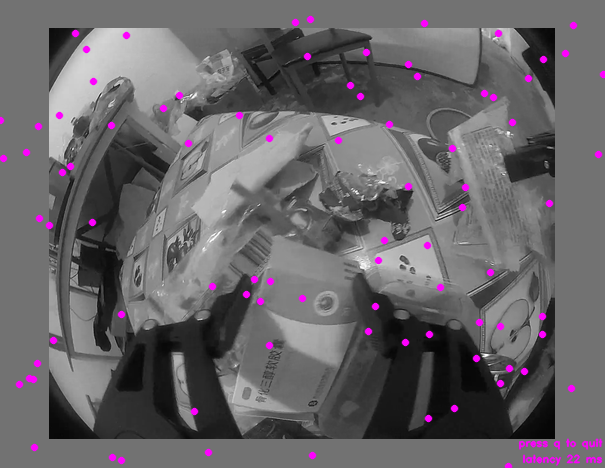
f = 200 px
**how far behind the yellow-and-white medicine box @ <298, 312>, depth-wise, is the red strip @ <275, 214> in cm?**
2.7

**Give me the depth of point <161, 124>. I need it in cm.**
97.4

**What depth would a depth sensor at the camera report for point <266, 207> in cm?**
13.3

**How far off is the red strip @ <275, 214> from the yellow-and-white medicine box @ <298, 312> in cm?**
6.8

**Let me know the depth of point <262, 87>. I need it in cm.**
126.6

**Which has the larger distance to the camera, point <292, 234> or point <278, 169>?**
point <278, 169>

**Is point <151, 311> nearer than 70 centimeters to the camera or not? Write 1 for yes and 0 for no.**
1

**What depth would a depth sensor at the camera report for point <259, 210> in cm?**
13.3

